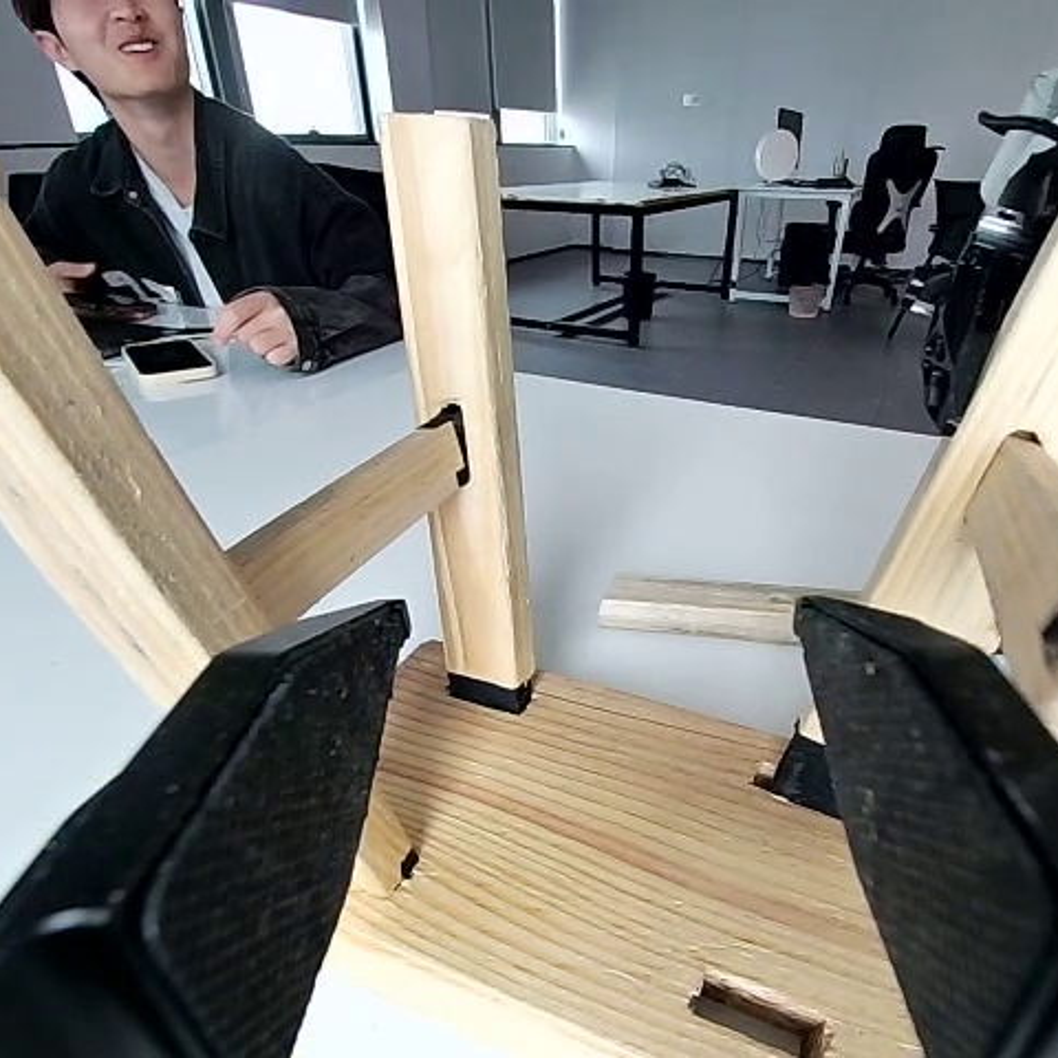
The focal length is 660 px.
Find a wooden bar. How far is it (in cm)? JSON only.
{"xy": [441, 159], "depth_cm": 19.9}
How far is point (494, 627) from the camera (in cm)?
27.0
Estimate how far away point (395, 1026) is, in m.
0.208
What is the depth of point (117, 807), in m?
0.055
